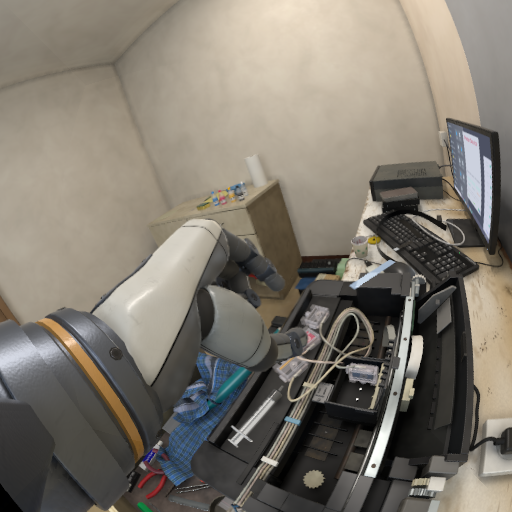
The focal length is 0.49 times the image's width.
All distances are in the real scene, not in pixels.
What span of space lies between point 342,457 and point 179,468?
0.37 m

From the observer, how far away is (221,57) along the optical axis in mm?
1459

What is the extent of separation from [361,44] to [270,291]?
183.0 centimetres

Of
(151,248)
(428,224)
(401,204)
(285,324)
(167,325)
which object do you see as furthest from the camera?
(151,248)

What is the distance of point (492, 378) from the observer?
0.25m

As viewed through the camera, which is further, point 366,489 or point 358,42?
point 358,42

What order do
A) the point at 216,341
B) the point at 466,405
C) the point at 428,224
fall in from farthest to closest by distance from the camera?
the point at 428,224 → the point at 466,405 → the point at 216,341

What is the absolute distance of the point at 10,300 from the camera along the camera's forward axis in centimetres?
124.0

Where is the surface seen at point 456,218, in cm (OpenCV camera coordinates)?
(68.8, -12.9, 66.7)

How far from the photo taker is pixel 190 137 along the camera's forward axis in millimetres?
2001

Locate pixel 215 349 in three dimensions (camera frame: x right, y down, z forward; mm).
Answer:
(-17, 40, 101)

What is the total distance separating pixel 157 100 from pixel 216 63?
745mm

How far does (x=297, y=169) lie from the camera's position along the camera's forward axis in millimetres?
1738

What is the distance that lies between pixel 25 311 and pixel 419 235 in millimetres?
2426

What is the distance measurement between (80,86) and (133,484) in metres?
2.85

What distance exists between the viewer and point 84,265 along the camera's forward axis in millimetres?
1816

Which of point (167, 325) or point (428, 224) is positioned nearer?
point (167, 325)

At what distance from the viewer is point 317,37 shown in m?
1.12

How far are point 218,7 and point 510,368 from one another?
2.35 m

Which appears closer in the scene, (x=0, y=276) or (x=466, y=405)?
(x=466, y=405)

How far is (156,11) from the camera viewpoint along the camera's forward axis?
1.28m

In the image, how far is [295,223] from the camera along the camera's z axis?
6.573ft

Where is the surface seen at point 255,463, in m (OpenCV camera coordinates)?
(-0.001, 0.259, 0.240)
